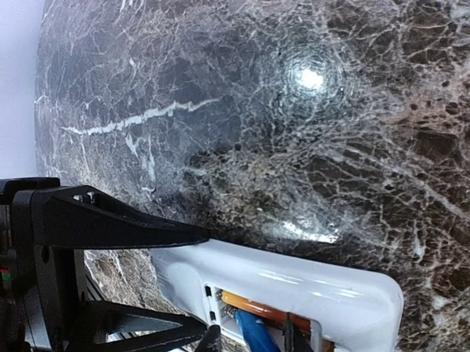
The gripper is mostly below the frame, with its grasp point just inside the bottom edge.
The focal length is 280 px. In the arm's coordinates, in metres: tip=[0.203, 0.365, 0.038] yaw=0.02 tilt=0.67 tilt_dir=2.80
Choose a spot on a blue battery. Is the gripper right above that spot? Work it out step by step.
Blue battery: at (261, 347)
Where the gripper would land: (255, 334)
Gap right in the picture ≈ 0.006 m
Gap up in the picture ≈ -0.001 m
Picture right, in the arm's axes = (cos(yaw), sin(yaw)) = (cos(0.02), sin(0.02)) = (1.000, 0.020)
Picture up, in the arm's axes = (-sin(yaw), cos(yaw)) = (-0.020, 1.000)
Move = gap right × picture right + gap up × picture up = 0.006 × (1.000, 0.020) + (-0.001) × (-0.020, 1.000) = (0.006, -0.001) m
Target = tip + move = (0.203, 0.365) + (0.006, -0.001) = (0.209, 0.364) m
Length of the move = √(0.006² + (-0.001)²) = 0.006 m
Lined up (within 0.02 m)? 0.006 < 0.02, so yes
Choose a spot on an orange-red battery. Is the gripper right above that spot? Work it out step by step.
Orange-red battery: at (268, 311)
Where the gripper would land: (255, 334)
Gap right in the picture ≈ 0.001 m
Gap up in the picture ≈ 0.006 m
Picture right, in the arm's axes = (cos(yaw), sin(yaw)) = (cos(0.02), sin(0.02)) = (1.000, 0.020)
Picture up, in the arm's axes = (-sin(yaw), cos(yaw)) = (-0.020, 1.000)
Move = gap right × picture right + gap up × picture up = 0.001 × (1.000, 0.020) + 0.006 × (-0.020, 1.000) = (0.001, 0.006) m
Target = tip + move = (0.203, 0.365) + (0.001, 0.006) = (0.204, 0.371) m
Length of the move = √(0.001² + 0.006²) = 0.006 m
Lined up (within 0.02 m)? 0.006 < 0.02, so yes
